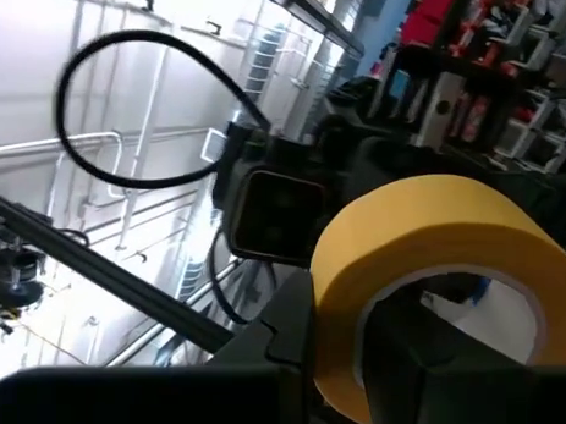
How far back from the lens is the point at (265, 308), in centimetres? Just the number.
8
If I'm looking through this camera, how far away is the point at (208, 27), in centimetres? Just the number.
306
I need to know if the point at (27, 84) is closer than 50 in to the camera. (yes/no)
no
